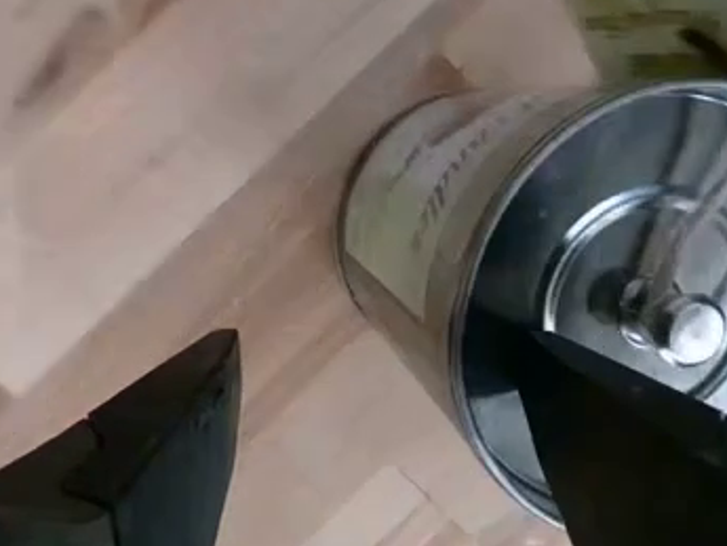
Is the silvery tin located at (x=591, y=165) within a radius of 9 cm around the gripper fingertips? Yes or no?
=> yes
